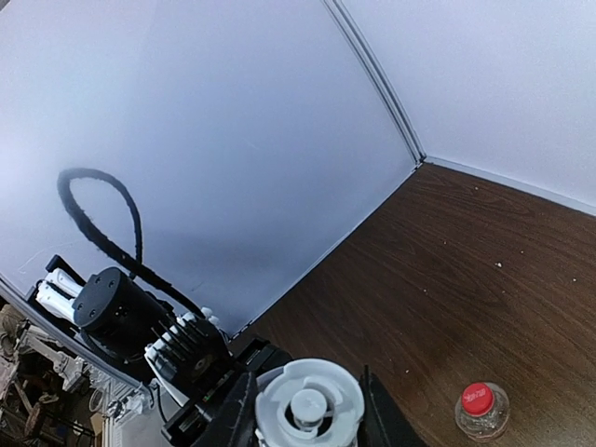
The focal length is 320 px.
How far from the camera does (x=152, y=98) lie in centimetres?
54.7

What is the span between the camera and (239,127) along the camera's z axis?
64.0 centimetres

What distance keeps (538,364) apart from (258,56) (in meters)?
0.745

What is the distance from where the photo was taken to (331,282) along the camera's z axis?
26.96 inches

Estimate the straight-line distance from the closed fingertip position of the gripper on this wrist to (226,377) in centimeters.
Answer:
12.1

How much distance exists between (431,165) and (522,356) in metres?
0.537

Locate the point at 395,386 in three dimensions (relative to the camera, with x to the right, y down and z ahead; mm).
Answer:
(144, 256, 432)

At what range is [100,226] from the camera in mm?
576

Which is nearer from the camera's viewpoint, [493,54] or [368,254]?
[493,54]

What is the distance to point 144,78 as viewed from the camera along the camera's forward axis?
528mm

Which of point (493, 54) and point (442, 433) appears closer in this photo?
point (442, 433)

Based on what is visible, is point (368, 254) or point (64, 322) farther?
point (368, 254)

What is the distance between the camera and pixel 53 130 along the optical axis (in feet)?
1.564

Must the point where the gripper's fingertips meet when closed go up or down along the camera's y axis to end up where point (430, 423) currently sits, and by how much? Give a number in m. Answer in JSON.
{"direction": "down", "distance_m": 0.228}

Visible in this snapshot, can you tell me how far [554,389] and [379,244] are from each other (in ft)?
1.518

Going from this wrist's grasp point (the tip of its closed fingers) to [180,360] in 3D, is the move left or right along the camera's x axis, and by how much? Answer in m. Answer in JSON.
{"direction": "left", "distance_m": 0.058}

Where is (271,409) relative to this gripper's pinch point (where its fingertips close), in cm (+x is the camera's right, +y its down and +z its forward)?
(-1.0, -0.4, -1.8)

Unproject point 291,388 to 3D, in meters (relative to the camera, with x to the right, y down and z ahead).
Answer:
(-0.003, 0.046, 0.079)

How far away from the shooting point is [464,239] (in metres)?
0.550

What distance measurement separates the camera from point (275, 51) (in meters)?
0.616

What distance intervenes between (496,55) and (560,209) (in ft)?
0.977

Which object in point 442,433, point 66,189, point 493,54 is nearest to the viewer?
point 442,433

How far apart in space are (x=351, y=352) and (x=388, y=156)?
52.4 centimetres

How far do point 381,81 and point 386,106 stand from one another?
74 mm

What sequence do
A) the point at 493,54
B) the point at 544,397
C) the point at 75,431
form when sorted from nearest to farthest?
the point at 544,397 → the point at 493,54 → the point at 75,431

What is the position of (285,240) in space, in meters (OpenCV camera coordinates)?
(-0.042, 0.047, 0.769)

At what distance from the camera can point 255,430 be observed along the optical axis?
2.43 inches
